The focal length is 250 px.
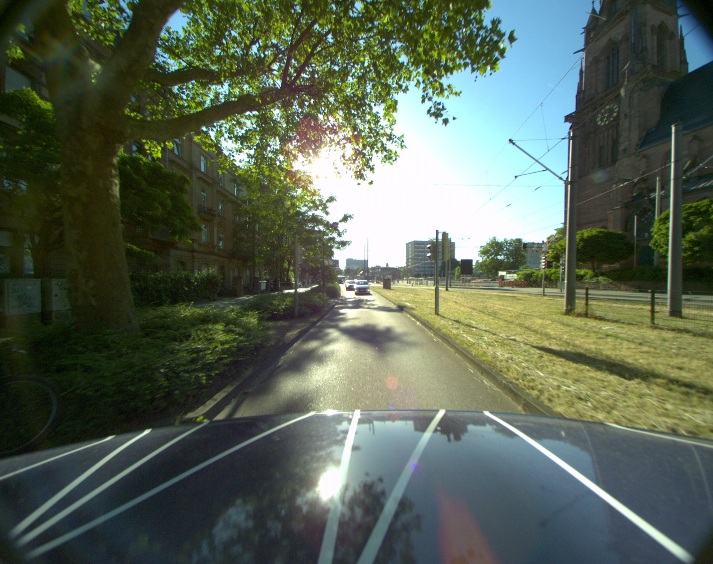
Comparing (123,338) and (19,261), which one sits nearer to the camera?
(123,338)

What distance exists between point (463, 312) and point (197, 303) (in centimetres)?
1496

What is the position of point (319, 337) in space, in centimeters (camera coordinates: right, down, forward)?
(-112, 151, 727)

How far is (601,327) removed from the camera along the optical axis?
7847 millimetres

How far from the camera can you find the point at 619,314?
10322 millimetres

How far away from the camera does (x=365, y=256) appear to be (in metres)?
59.9

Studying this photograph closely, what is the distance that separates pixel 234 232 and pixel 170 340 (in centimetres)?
2932

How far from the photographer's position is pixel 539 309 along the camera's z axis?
11.8 m

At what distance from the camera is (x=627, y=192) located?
36.1 m

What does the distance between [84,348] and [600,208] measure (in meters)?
63.1

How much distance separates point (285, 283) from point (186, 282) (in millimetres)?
24635

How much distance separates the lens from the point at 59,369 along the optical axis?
2.93 m

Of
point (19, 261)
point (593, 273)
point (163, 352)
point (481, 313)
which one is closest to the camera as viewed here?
point (163, 352)

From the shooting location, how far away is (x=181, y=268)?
2337 centimetres

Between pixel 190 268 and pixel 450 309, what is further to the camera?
pixel 190 268

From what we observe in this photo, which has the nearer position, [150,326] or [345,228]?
[150,326]

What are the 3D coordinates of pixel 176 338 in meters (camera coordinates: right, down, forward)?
(-2.81, 0.83, 3.87)

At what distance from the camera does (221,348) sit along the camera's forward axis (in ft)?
12.5

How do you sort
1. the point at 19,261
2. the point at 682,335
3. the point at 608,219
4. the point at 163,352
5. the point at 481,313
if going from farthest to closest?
the point at 608,219 → the point at 19,261 → the point at 481,313 → the point at 682,335 → the point at 163,352

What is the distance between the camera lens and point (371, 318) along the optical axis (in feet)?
33.0

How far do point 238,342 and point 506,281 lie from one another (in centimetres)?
5531

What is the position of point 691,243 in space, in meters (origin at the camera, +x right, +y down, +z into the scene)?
(26.50, -3.29, 19.89)

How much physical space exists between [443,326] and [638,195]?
49737 mm
